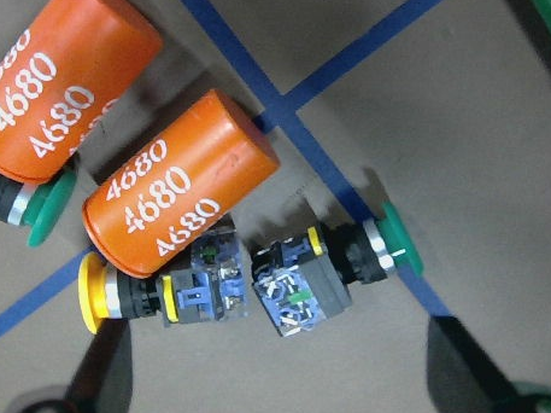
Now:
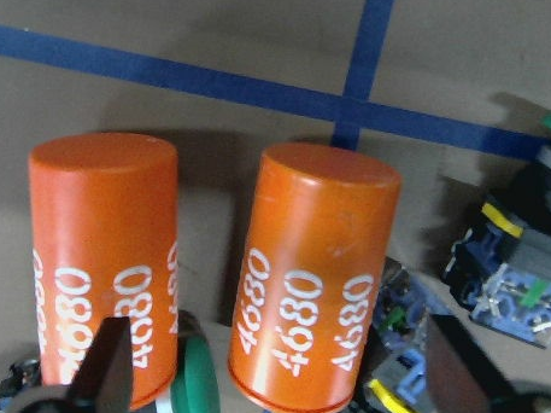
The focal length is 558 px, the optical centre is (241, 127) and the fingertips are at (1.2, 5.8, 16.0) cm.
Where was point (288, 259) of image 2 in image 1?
[180, 159]
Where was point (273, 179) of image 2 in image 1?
[208, 106]
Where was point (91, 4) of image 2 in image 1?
out of view
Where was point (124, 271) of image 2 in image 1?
[79, 87]
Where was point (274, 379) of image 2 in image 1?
[113, 226]
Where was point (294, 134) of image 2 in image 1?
[236, 96]
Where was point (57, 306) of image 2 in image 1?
[18, 75]
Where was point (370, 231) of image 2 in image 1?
[241, 180]
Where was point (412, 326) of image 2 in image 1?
[216, 262]
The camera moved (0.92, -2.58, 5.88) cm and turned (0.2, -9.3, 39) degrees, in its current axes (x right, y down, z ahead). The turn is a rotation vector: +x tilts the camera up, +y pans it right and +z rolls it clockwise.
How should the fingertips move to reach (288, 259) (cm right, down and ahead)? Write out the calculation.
Match in image 1: (180, 159)
Lens distortion: small
Corrected for the turn = (180, 159) rotated by (-0.2, 9.3, -39) degrees = (298, 162)
Disparity in y = 162 - 259 = -97 px
Pixels from centre = 162 - 127 = 35 px
Depth = (focal length * move down - pixels from centre * move ahead) / disparity = (558 * (-2.58) - 35 * 5.88) / (-97) = (-1439.64 - 205.8) / (-97) = -1645.44 / (-97) = 17.0 cm
Right of the camera = (x - centre x) * depth / focal length = (288 - 241) * 17.0 / 558 = 1.4 cm
Down from the camera = (y - centre y) * depth / focal length = (259 - 127) * 17.0 / 558 = 4.0 cm
From the fingertips = (right, down, depth) - fingertips = (1.4, 4.0, 17.0) - (1.2, 5.8, 16.0) = (0.2, -1.8, 1.0) cm
Is that point where the fingertips would close? maybe
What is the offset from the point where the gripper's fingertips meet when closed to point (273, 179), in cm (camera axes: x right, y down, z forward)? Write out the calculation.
Match in image 1: (208, 106)
Lens distortion: small
Corrected for the turn = (208, 106) rotated by (-0.2, 9.3, -39) degrees = (287, 104)
Disparity in y = 104 - 179 = -75 px
Pixels from centre = 104 - 127 = -23 px
Depth = (focal length * move down - pixels from centre * move ahead) / disparity = (558 * (-2.58) - (-23) * 5.88) / (-75) = (-1439.64 - (-135.24)) / (-75) = -1304.4 / (-75) = 17.4 cm
Right of the camera = (x - centre x) * depth / focal length = (273 - 241) * 17.4 / 558 = 1.0 cm
Down from the camera = (y - centre y) * depth / focal length = (179 - 127) * 17.4 / 558 = 1.6 cm
From the fingertips = (right, down, depth) - fingertips = (1.0, 1.6, 17.4) - (1.2, 5.8, 16.0) = (-0.2, -4.2, 1.4) cm
Is that point where the fingertips would close? no
